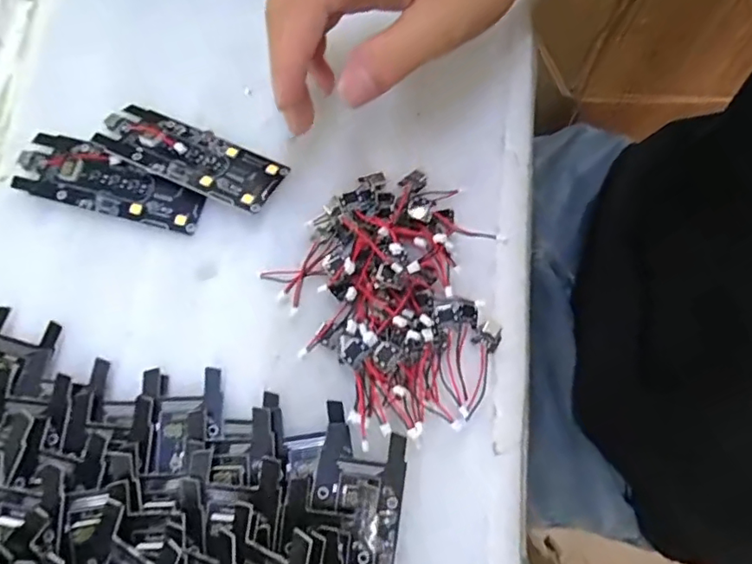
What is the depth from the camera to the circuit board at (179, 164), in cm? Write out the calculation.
Edges: (103, 120), (273, 191)
Actual size across the view ≈ 9.8 cm
Apparent size = √((273 - 103)² + (191 - 120)²) = 184 px
Focal length ≈ 570 px
Depth = focal length · actual size / apparent size = 570 · 9.8 / 184 = 30.4 cm
